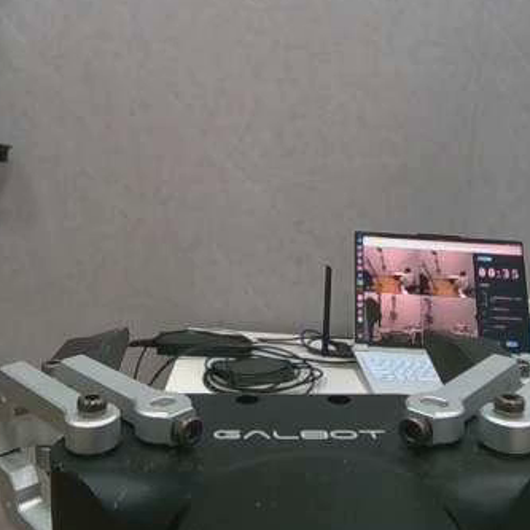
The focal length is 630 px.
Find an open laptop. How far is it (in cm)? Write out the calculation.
Pixel: (441, 296)
Edges: (355, 311), (527, 311)
Size in the image = 527 − 355 = 172 px
Actual size ≈ 33.6 cm
Depth = focal length × actual size ÷ size in the image = 630 × 33.6 ÷ 172 = 123.1 cm
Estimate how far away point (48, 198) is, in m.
1.415
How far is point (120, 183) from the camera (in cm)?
141.4
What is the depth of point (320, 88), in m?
1.405
